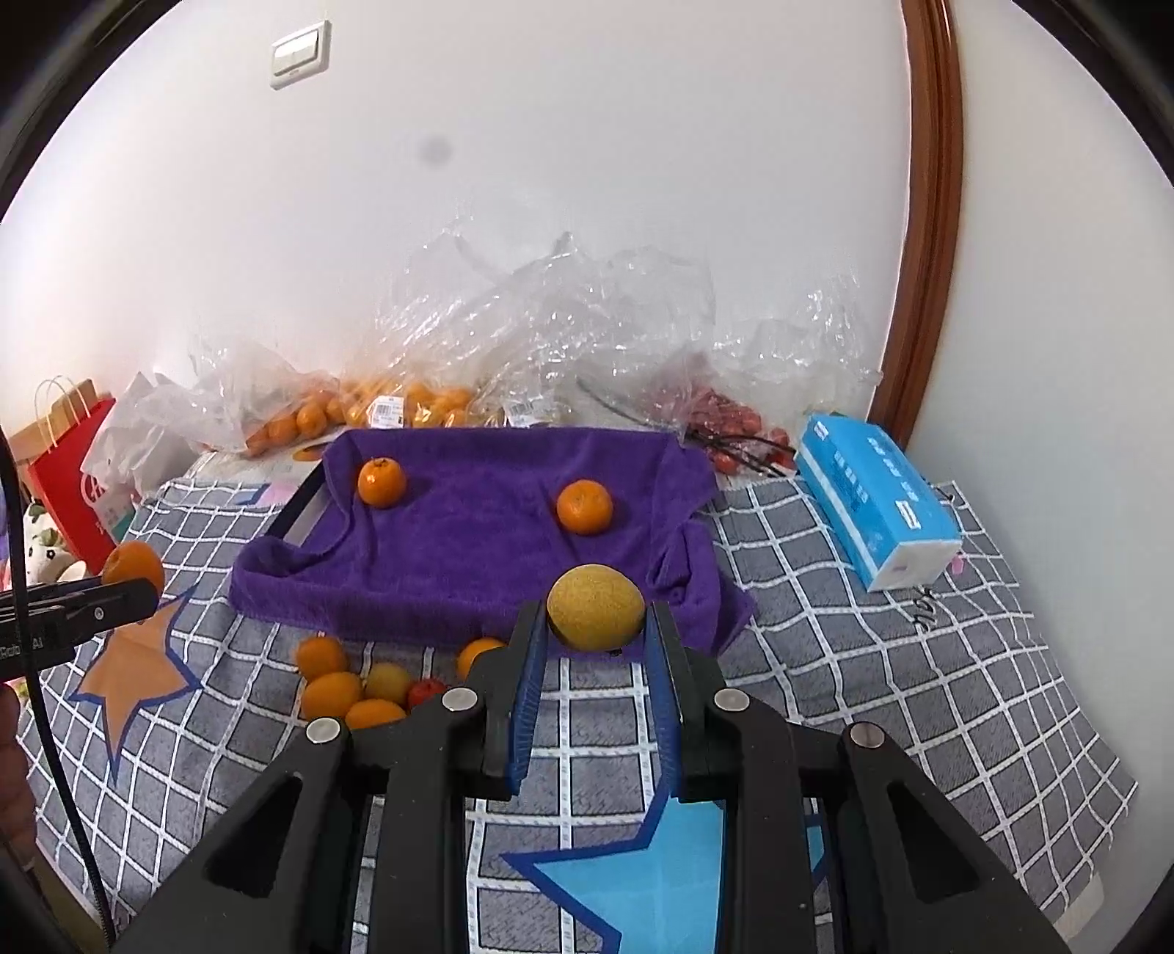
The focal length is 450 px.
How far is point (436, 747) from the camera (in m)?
0.062
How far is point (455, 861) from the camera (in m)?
0.042
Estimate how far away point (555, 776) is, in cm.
20.0
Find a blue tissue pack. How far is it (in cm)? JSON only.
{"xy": [899, 534], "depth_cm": 26.0}
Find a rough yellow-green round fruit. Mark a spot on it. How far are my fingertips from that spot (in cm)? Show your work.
Where the fingertips would meet: at (599, 624), depth ~ 12.9 cm
Rough yellow-green round fruit: at (593, 604), depth ~ 11.4 cm
Forward = object depth - fingertip depth = 11.4 - 12.9 = -1.5 cm
Right of the fingertips ~ -0.2 cm
Down from the fingertips ~ -1.0 cm
Distance = sqrt(forward**2 + right**2 + down**2) = sqrt((-1.5)**2 + (-0.2)**2 + (-1.0)**2) = 1.8 cm
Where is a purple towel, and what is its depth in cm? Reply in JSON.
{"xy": [442, 568], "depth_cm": 31.0}
